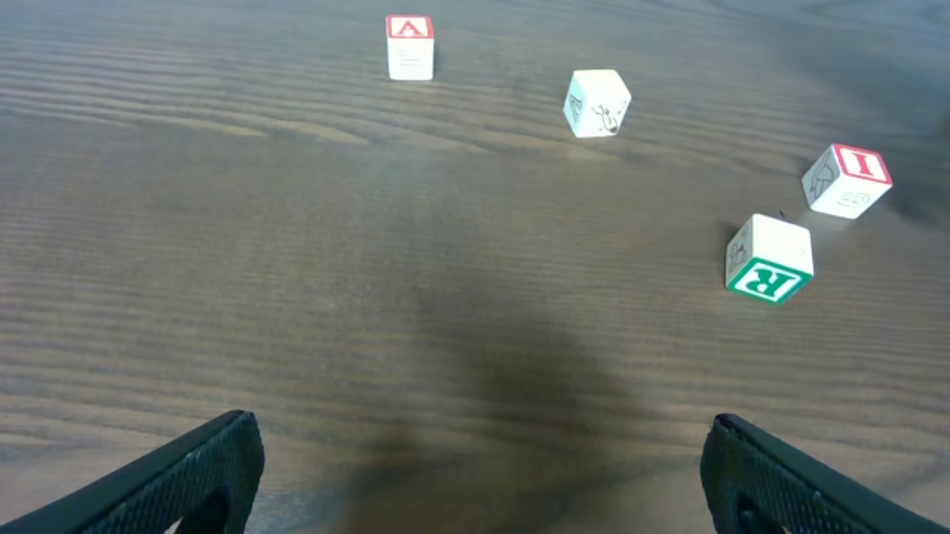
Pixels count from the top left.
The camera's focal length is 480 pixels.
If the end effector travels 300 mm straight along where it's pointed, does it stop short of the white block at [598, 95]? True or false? False.
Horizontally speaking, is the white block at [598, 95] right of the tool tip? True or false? True.
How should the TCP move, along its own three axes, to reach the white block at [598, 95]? 74 mm right, then 37 mm up, then 242 mm forward.
